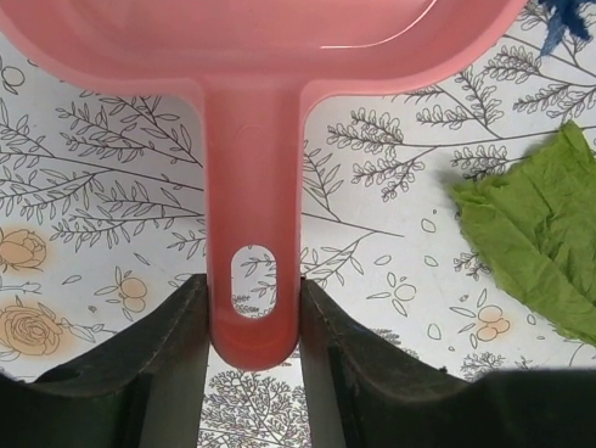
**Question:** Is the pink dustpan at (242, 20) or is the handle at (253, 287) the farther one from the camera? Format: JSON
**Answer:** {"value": "handle"}

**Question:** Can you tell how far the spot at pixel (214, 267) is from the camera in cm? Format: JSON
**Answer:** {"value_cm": 13.4}

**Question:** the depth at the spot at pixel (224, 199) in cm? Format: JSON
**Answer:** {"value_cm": 12.7}

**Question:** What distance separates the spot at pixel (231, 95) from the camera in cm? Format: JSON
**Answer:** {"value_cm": 11.9}

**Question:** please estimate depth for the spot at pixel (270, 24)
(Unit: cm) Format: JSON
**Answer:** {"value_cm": 13.6}

